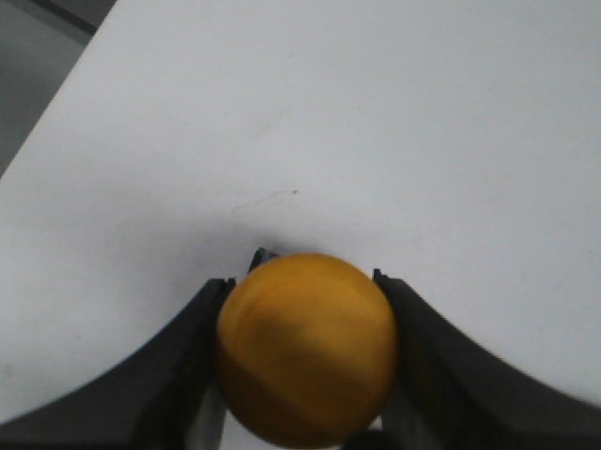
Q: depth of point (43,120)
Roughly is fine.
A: 6 in
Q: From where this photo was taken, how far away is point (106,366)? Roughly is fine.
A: 6 in
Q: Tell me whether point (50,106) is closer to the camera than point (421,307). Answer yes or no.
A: No
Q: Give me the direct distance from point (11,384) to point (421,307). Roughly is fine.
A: 5 in
